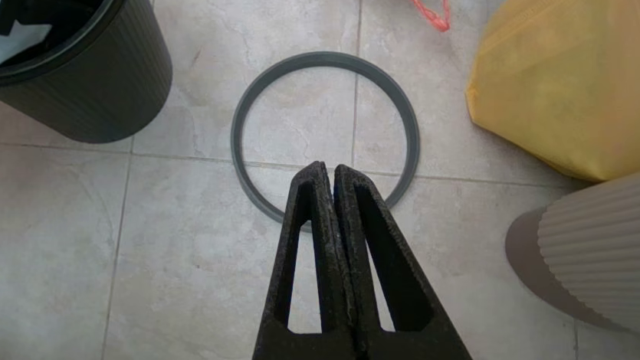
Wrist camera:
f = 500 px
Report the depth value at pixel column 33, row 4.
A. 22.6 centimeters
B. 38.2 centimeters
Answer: B. 38.2 centimeters
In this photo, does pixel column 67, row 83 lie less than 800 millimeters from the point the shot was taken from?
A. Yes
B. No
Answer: A. Yes
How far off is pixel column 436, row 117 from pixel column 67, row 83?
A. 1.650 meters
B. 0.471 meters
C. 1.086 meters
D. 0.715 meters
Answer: B. 0.471 meters
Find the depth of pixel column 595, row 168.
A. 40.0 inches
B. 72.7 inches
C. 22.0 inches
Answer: C. 22.0 inches
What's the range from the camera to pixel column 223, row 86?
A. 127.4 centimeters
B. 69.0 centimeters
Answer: B. 69.0 centimeters
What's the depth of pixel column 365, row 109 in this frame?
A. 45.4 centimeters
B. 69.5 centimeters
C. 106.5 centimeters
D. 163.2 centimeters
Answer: B. 69.5 centimeters
